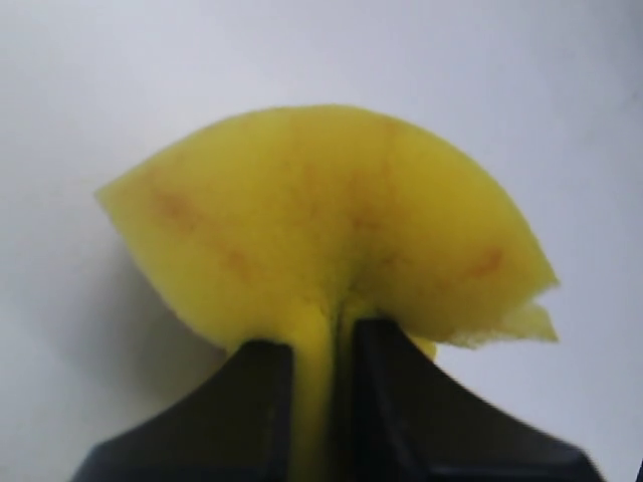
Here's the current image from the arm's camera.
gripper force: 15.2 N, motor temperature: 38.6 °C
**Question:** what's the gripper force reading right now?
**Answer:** the gripper force is 15.2 N.

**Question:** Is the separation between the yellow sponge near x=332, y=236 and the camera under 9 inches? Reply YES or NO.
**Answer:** YES

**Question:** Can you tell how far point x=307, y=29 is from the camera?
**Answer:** approximately 6.5 inches

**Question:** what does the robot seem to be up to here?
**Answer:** it looks like it's gripping a soft yellow item.

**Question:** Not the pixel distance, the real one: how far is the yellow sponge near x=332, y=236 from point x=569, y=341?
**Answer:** approximately 7.2 inches

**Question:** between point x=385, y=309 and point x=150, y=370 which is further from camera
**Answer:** point x=150, y=370

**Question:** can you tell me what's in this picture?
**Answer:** a blurry close-up of a soft yellow thing with some reddish-brown marks, pinched between dark gripper fingers over a pale surface.

